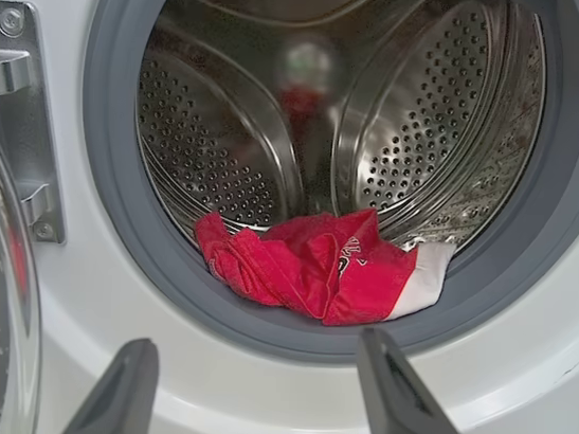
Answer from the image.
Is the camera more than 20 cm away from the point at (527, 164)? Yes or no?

Yes.

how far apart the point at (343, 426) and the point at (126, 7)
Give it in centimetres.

32.7 cm.

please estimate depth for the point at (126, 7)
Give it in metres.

0.267 m.

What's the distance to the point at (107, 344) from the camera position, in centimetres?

35.3 cm.

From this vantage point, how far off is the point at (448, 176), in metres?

0.657 m.

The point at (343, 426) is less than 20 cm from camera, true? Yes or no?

No.

